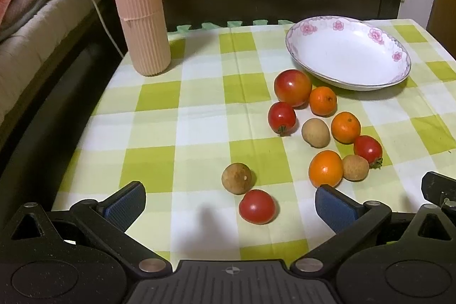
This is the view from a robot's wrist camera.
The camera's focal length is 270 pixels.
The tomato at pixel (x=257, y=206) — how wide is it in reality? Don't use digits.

thirty millimetres

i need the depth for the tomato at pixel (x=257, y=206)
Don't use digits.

two hundred two millimetres

